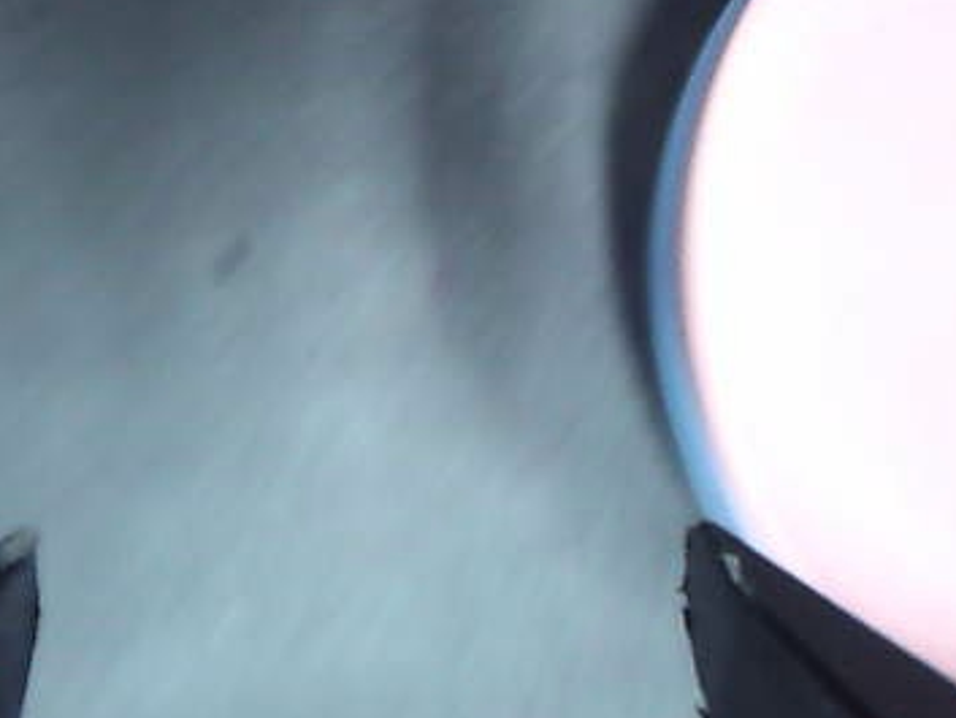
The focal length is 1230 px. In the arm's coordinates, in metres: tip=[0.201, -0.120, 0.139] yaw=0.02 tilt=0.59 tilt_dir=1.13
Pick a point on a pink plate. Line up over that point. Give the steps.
Pink plate: at (949, 191)
Where the gripper would land: (195, 522)
Offset right in the picture ≈ 0.169 m
Offset up in the picture ≈ 0.073 m
Picture right, in the arm's axes = (cos(yaw), sin(yaw)) = (cos(0.02), sin(0.02)) = (1.000, 0.020)
Picture up, in the arm's axes = (-sin(yaw), cos(yaw)) = (-0.020, 1.000)
Move = offset right × picture right + offset up × picture up = 0.169 × (1.000, 0.020) + 0.073 × (-0.020, 1.000) = (0.168, 0.076) m
Target = tip + move = (0.201, -0.120) + (0.168, 0.076) = (0.369, -0.044) m
Length of the move = √(0.168² + 0.076²) = 0.184 m
Lined up already (within 0.02 m)? 0.184 ≥ 0.02, so no
